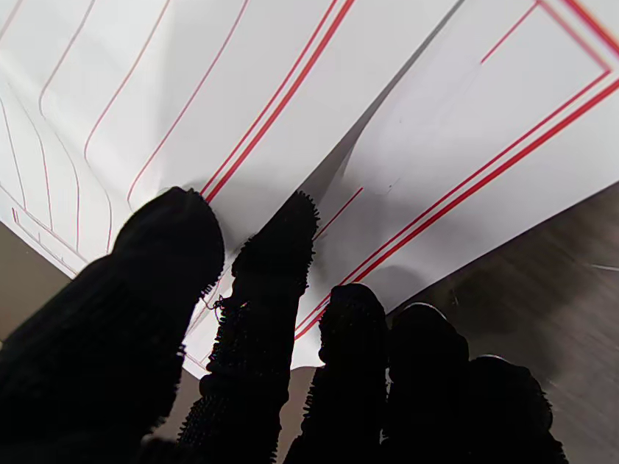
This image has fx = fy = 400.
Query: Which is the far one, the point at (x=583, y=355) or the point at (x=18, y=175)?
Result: The point at (x=18, y=175).
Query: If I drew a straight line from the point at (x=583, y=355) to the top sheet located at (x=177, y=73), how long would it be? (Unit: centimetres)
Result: Around 13.2cm.
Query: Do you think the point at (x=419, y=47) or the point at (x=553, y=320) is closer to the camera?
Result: The point at (x=419, y=47).
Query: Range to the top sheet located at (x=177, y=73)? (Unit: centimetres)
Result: Around 10.7cm.
